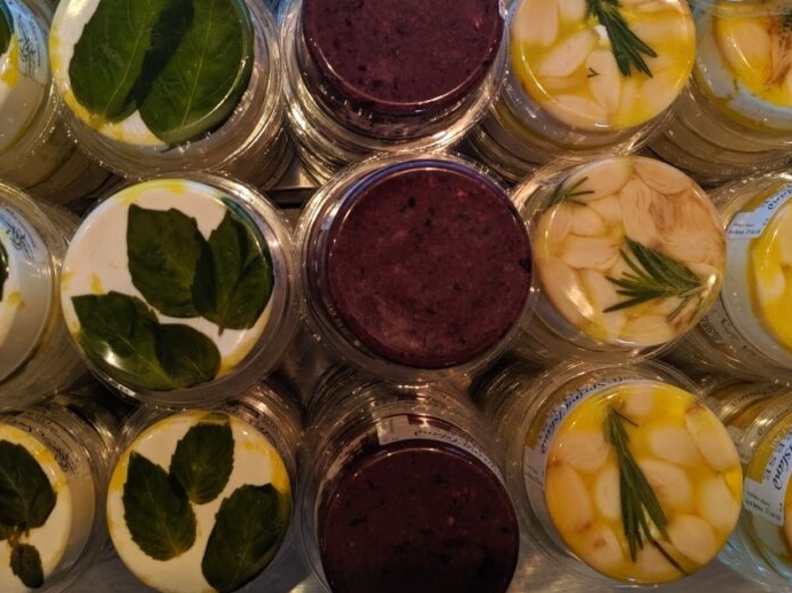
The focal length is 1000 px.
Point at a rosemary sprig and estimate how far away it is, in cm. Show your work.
Location: (636, 494)
Edges: (610, 407), (683, 574)
Span in the image = sqrt((683 - 610)**2 + (574 - 407)**2) = 182 px
Actual span ~ 6.0 cm
Distance = focal length * actual span / span in the image = 1000 * 6.0 / 182 = 33.0 cm
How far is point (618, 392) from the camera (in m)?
0.335
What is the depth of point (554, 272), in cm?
32.9
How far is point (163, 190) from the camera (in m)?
0.312
